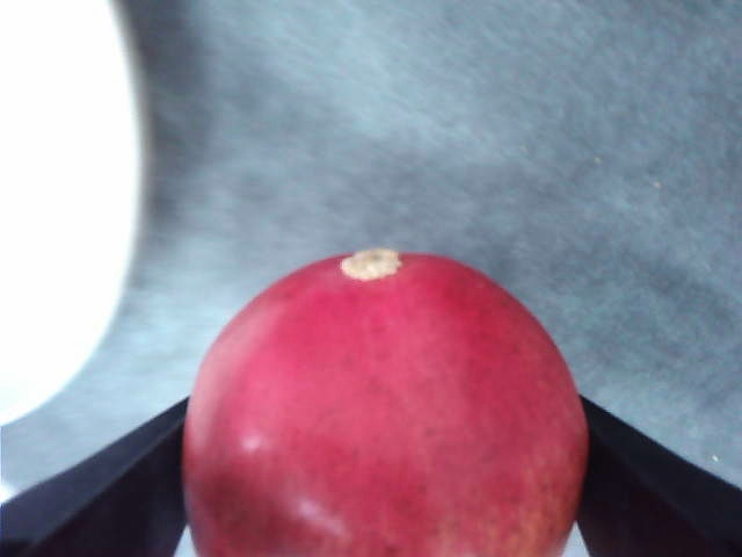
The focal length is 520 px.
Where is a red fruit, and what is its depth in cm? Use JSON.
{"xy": [385, 409], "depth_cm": 7.4}
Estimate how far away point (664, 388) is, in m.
0.145
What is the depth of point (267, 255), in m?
0.160
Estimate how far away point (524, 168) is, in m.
0.138
